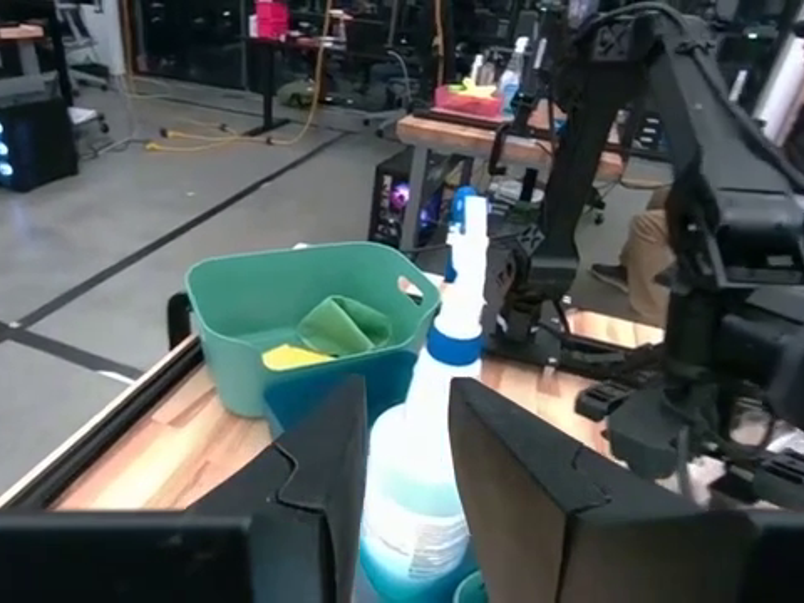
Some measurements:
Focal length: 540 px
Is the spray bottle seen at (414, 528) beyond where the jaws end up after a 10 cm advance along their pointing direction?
yes
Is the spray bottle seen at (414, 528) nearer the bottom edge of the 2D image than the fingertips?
yes
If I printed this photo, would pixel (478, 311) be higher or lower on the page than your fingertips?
higher
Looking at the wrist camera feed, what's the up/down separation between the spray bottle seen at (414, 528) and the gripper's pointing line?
down 20.8 cm
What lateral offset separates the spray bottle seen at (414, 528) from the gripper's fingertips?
right 2.3 cm
